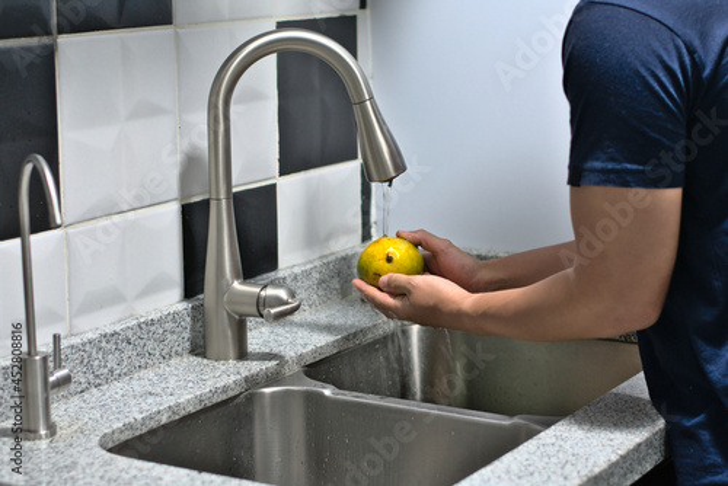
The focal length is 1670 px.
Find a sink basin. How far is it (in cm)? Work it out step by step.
Pixel: (482, 370)
Edges: (307, 367), (637, 373)
Size in the image = √((637 - 307)² + (373 - 367)²) = 330 px
True size ≈ 43.5 cm
Depth = focal length · true size / size in the image = 1670 · 43.5 / 330 = 220.1 cm
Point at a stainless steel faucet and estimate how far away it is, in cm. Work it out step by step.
Pixel: (222, 216)
Edges: (210, 358), (323, 35)
Size in the image = √((323 - 210)² + (358 - 35)²) = 342 px
True size ≈ 39.8 cm
Depth = focal length · true size / size in the image = 1670 · 39.8 / 342 = 194.3 cm
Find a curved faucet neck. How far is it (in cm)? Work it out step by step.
Pixel: (26, 233)
Edges: (28, 354), (38, 156)
Size in the image = √((38 - 28)² + (354 - 156)²) = 198 px
True size ≈ 19.3 cm
Depth = focal length · true size / size in the image = 1670 · 19.3 / 198 = 162.8 cm
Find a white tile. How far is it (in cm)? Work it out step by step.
Pixel: (117, 122)
Edges: (112, 213), (121, 34)
Size in the image = √((121 - 112)² + (213 - 34)²) = 179 px
True size ≈ 20.3 cm
Depth = focal length · true size / size in the image = 1670 · 20.3 / 179 = 189.4 cm
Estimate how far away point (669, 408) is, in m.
1.758
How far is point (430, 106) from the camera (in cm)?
230.4
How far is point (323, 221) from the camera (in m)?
2.265
